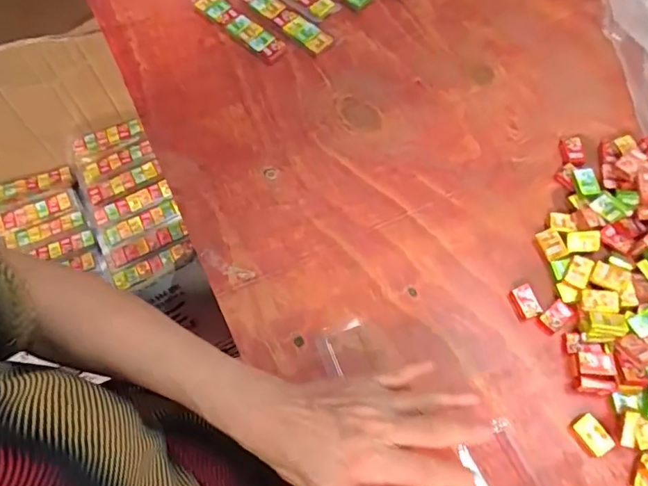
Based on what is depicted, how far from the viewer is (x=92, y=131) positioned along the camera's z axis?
2.551ft

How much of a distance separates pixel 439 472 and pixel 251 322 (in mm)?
182

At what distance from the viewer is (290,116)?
49.5cm

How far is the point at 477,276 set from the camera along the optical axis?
42.0cm

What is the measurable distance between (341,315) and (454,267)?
4.06 inches

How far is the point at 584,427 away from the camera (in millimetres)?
362

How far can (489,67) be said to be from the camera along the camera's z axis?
505mm

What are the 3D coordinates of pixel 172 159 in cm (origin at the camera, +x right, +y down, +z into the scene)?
(-14.4, -7.9, 47.8)

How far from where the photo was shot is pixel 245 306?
1.366ft

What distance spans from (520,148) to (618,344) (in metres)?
0.193

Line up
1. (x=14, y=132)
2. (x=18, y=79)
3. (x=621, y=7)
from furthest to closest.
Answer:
(x=14, y=132) → (x=18, y=79) → (x=621, y=7)

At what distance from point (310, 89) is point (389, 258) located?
7.63 inches

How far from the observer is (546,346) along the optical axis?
39.5 centimetres

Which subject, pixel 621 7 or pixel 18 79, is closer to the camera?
pixel 621 7

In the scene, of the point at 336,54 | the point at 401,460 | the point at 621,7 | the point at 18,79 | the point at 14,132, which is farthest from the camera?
the point at 14,132

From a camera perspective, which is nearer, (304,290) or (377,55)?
(304,290)

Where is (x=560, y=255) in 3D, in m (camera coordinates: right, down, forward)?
(0.194, 0.011, 0.417)

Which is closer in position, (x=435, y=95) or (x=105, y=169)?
(x=435, y=95)

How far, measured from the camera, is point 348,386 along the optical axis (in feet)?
1.116

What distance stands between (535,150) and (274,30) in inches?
11.28

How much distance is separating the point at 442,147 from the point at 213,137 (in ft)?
0.710

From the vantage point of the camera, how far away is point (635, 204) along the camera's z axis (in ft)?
1.393

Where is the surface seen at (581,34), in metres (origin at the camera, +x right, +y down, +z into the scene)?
(0.265, -0.214, 0.527)
